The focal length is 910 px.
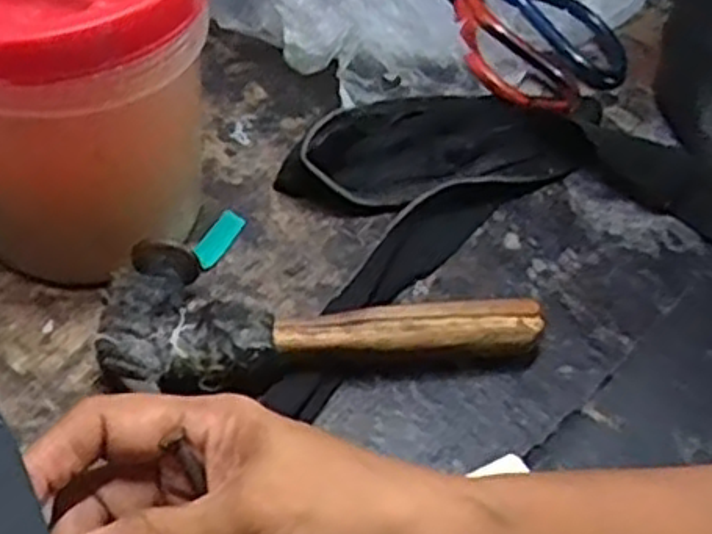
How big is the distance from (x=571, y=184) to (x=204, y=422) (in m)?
0.292

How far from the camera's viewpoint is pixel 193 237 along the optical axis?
17.98 inches

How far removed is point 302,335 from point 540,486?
0.438ft

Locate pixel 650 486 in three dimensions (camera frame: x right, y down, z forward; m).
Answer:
(0.097, 0.072, 0.302)

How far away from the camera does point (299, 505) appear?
0.262m

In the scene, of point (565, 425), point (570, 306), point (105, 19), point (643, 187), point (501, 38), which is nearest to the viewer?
point (105, 19)

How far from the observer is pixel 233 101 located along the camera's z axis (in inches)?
20.78

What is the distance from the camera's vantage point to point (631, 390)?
0.414 meters

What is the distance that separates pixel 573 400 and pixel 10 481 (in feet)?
0.807

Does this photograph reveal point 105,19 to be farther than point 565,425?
No

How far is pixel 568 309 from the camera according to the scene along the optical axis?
0.447 metres

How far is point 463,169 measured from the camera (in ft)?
1.603

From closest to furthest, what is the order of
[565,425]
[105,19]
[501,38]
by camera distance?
[105,19] < [565,425] < [501,38]

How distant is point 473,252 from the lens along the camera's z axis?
0.464 meters

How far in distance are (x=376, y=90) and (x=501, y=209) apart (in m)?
0.104

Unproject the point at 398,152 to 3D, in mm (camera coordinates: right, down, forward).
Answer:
(23, -62, 494)

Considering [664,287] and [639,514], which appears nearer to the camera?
[639,514]

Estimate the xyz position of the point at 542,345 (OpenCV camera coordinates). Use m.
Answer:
(0.088, 0.037, 0.430)

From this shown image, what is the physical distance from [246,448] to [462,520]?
0.226ft

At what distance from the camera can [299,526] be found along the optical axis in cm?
25.9

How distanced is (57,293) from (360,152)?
0.564ft

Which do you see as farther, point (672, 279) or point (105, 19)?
point (672, 279)

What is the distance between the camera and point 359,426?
0.392 metres
